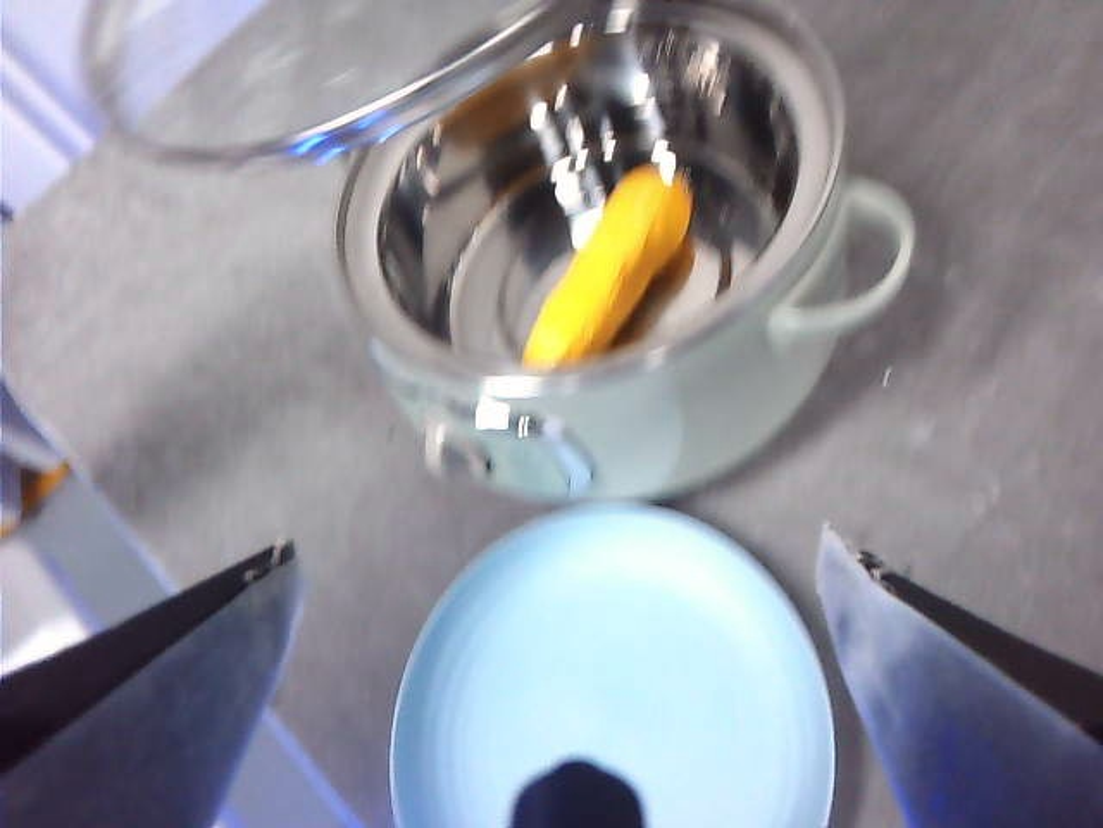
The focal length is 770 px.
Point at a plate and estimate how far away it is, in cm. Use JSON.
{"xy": [612, 675], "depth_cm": 37.2}
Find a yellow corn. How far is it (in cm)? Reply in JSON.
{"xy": [607, 263], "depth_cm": 38.6}
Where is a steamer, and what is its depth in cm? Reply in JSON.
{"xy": [690, 416], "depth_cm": 33.2}
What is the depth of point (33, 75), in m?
1.183
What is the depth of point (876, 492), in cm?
38.2
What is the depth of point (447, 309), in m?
0.445
